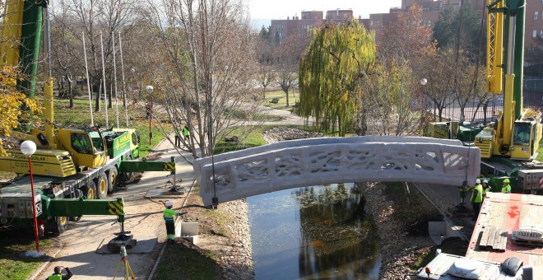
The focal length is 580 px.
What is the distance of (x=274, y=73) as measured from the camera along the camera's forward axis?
62.8 m

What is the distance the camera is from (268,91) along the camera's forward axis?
76062mm

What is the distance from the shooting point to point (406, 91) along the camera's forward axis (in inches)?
1064

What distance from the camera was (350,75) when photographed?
32188 millimetres

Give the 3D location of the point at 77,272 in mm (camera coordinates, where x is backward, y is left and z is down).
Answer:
(-15781, 5300, 3612)

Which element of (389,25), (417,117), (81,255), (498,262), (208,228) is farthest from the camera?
(389,25)

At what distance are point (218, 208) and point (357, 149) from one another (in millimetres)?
7189

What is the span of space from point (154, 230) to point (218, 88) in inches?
256

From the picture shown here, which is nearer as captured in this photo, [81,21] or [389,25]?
[81,21]

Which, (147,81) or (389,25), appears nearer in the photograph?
(147,81)

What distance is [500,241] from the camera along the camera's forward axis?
12.9m

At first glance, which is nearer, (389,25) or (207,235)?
(207,235)

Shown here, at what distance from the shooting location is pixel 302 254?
20438 millimetres

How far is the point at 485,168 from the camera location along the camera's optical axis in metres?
23.2

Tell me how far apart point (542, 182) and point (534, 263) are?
9.47 meters

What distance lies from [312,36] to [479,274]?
27.4 meters

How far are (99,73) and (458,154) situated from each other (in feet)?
100

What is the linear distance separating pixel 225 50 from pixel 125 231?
10026 mm

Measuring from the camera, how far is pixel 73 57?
136 ft

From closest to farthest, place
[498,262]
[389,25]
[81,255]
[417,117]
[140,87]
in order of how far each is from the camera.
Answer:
[498,262], [81,255], [417,117], [140,87], [389,25]

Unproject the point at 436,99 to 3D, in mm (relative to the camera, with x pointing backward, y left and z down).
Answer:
(-41250, -11794, -2912)

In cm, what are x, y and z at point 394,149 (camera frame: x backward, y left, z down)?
(-1925, -410, 32)

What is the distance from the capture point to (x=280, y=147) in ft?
63.9
